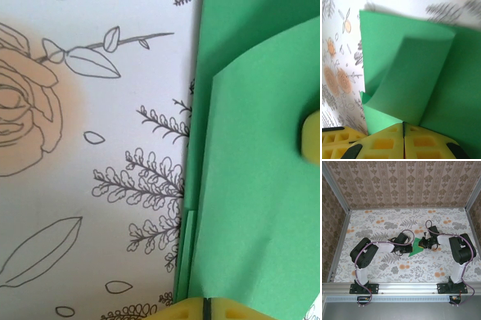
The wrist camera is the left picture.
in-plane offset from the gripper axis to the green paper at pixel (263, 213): 18 millimeters right, then 23 millimeters up
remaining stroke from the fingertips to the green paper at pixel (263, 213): 20 millimeters
